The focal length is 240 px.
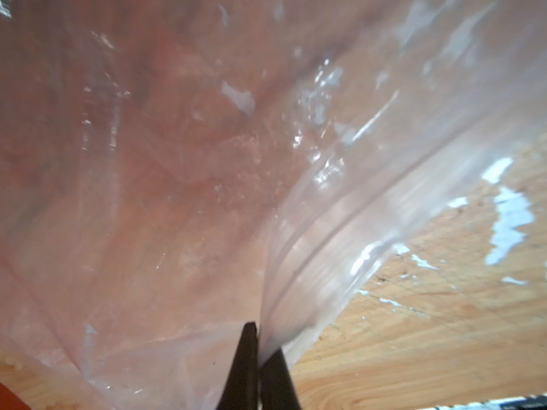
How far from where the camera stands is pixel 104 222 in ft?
0.54

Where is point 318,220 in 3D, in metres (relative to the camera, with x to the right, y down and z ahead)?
(0.024, 0.008, 0.136)

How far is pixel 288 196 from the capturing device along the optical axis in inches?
5.26

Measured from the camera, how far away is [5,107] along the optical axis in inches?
5.56

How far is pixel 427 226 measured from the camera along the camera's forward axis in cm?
12.8

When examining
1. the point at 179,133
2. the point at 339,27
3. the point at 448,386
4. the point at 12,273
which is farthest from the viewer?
the point at 12,273

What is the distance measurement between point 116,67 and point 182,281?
13.2 centimetres

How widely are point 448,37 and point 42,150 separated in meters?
0.23

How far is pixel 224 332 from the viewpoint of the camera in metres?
0.19

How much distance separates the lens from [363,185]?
125mm

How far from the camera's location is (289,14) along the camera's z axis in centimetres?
10.1

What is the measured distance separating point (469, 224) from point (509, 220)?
0.02 metres

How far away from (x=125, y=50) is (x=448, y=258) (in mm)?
194

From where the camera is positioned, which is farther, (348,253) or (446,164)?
(348,253)

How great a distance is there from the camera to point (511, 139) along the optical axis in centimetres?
10.7

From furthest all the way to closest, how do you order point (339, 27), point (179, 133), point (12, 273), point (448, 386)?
point (12, 273), point (448, 386), point (179, 133), point (339, 27)

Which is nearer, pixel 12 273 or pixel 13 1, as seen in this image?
pixel 13 1

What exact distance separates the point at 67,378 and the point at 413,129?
398 mm

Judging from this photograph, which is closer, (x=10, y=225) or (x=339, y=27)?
(x=339, y=27)

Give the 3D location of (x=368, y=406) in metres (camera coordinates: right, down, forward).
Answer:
(0.071, 0.141, 0.191)

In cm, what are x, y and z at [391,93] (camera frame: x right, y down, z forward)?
(5.1, -4.5, 10.7)

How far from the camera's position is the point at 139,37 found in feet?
0.37

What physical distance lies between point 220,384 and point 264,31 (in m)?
0.25
